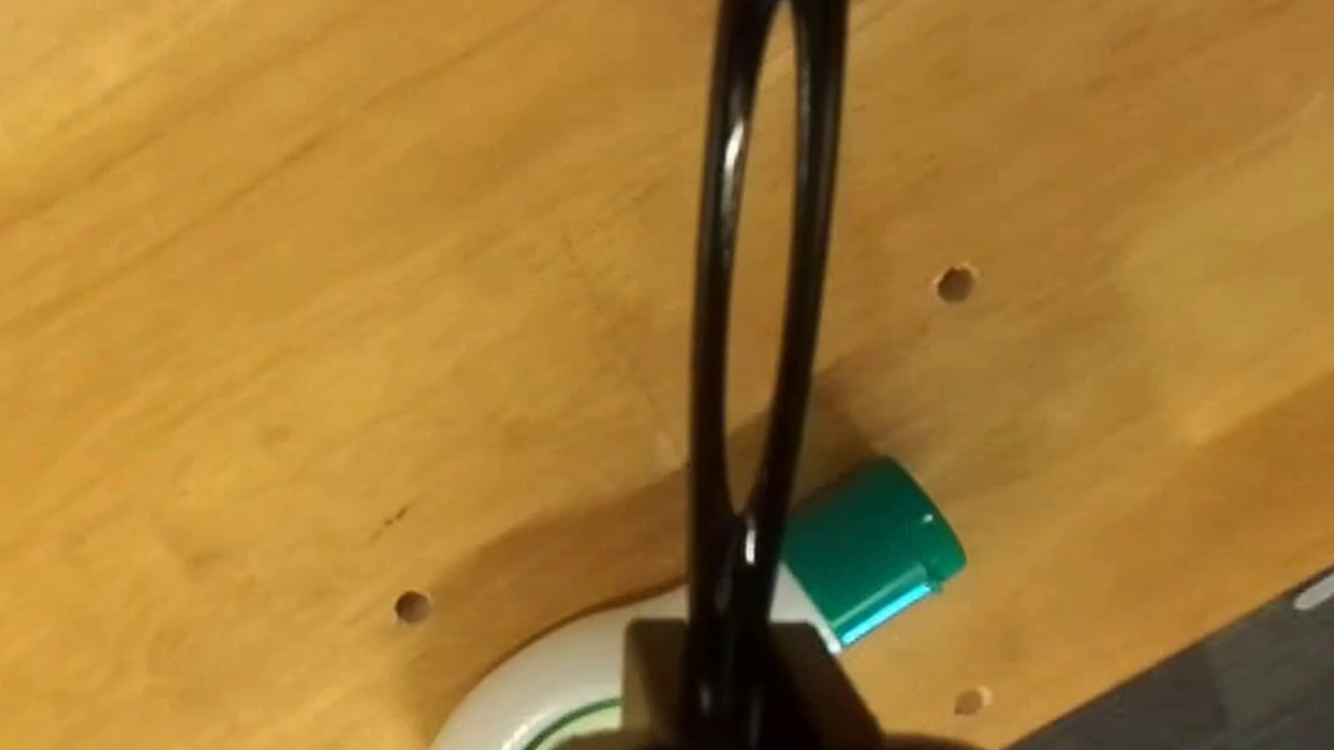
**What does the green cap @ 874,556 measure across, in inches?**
1.5 inches.

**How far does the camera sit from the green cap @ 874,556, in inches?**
13.1 inches.

